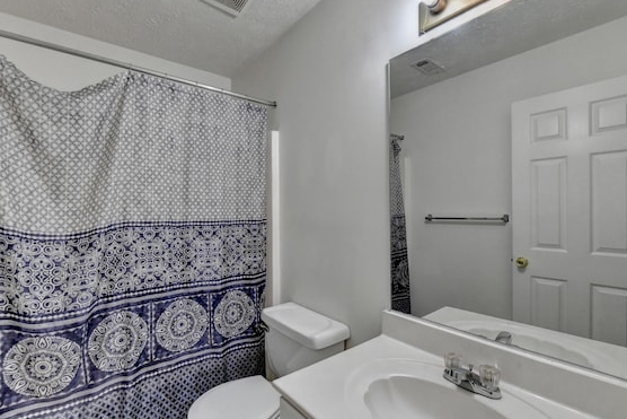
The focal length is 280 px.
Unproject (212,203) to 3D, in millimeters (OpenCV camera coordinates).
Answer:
(-569, -32, 1555)

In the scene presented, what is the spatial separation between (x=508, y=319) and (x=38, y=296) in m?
1.73

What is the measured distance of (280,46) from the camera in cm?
169

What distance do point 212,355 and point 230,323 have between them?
18 cm

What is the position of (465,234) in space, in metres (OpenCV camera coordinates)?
(0.52, 0.09, 1.01)

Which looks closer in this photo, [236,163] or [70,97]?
[70,97]

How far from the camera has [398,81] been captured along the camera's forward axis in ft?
3.66

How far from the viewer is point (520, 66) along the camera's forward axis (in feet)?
2.86

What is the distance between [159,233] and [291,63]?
117 centimetres

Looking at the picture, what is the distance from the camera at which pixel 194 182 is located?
1.50 m

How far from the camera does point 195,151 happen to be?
1512mm

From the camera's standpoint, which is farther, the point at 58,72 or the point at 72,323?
the point at 58,72

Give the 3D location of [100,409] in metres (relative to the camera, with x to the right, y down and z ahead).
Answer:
(-0.95, 0.89, 1.22)

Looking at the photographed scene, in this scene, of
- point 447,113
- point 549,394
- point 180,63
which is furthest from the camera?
point 180,63

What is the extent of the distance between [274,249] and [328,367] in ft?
3.02

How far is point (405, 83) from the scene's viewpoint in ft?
3.63

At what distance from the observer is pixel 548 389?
77cm

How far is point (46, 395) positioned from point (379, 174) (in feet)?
5.41

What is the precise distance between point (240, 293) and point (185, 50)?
159cm

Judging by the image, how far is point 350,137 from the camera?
128 centimetres

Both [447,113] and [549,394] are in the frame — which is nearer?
[549,394]

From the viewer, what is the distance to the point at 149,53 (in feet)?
6.06

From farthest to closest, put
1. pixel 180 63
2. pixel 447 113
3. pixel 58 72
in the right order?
pixel 180 63 → pixel 58 72 → pixel 447 113
